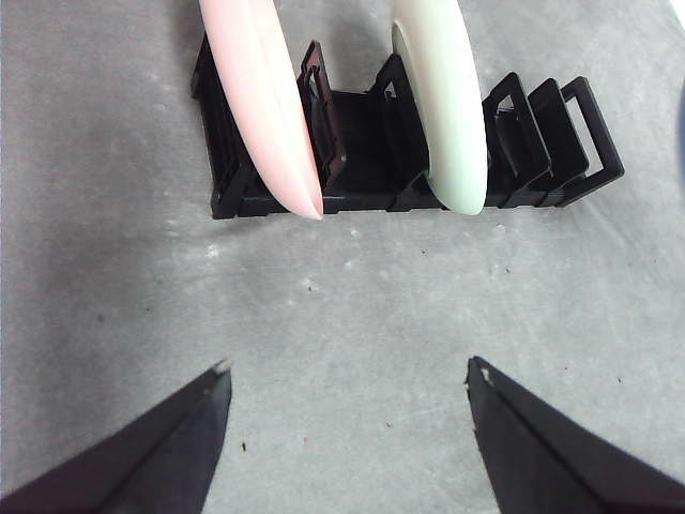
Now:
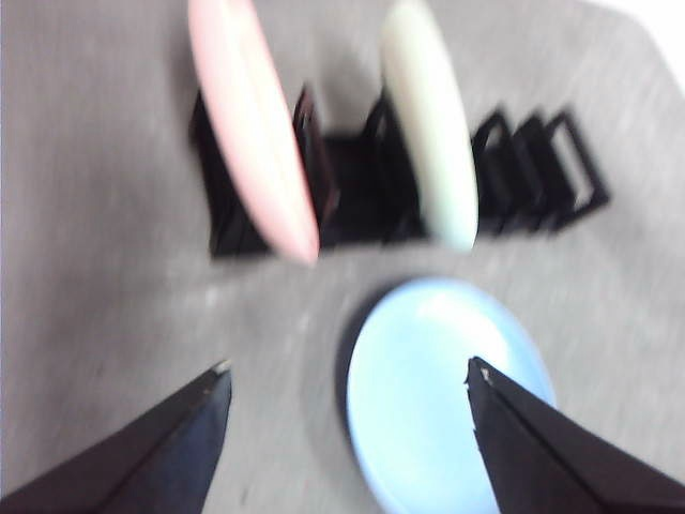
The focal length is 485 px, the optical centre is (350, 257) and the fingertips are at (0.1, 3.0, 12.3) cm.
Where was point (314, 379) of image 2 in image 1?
[315, 339]
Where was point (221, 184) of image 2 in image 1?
[224, 141]
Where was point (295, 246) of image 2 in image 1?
[299, 206]
